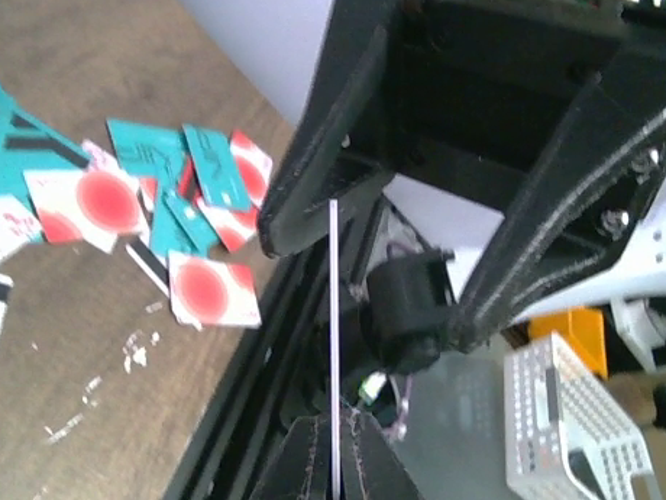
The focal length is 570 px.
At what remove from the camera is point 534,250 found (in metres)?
0.12

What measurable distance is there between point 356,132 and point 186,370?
294 mm

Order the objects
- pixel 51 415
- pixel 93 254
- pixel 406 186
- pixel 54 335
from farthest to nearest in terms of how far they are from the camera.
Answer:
pixel 406 186, pixel 93 254, pixel 54 335, pixel 51 415

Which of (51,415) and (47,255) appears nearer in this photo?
(51,415)

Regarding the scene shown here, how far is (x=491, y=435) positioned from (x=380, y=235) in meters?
0.28

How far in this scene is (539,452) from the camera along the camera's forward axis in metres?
0.66

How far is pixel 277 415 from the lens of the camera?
1.522ft

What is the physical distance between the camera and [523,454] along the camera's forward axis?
26.76 inches

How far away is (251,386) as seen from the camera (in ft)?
1.52

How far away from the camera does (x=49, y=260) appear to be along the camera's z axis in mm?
379

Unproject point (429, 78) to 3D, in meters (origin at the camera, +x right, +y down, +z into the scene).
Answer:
(0.030, -0.053, 0.175)

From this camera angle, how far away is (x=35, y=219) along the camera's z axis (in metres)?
0.38

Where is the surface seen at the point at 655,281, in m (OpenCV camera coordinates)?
(0.241, 0.024, 0.422)

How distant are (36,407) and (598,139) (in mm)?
333

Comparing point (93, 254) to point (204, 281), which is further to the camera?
point (204, 281)

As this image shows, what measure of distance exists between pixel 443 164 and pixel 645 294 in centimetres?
32.3

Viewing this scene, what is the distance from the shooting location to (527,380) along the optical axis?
2.427 ft

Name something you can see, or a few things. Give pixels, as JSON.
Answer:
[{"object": "card", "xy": [333, 323]}]
